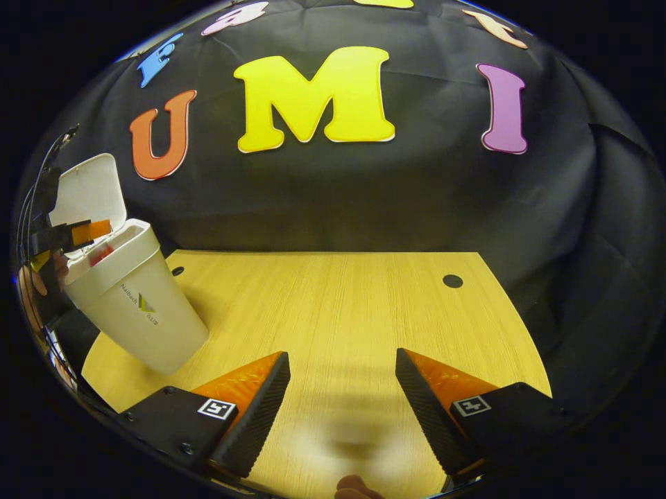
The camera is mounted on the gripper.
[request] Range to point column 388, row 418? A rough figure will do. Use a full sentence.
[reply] In camera coordinates, point column 388, row 418 has a depth of 232 mm.
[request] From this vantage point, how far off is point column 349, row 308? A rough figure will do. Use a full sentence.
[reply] Seen from the camera, point column 349, row 308 lies at a depth of 450 mm.
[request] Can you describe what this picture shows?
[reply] A fisheye view shows a two-jawed gripper over a light wood-coloured tabletop, with an open white container on the left and colourful letters on a black backdrop behind.
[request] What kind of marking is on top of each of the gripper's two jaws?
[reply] Each jaw has a square black-and-white marker on it.
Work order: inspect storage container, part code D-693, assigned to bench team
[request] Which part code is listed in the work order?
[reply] The part code listed is D-693.
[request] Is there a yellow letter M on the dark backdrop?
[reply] Yes, a big yellow M is on the backdrop.
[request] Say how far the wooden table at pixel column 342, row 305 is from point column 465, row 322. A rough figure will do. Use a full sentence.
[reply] The straight-line distance between the wooden table at pixel column 342, row 305 and point column 465, row 322 is 272 mm.
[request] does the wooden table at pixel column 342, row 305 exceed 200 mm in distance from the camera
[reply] Yes.
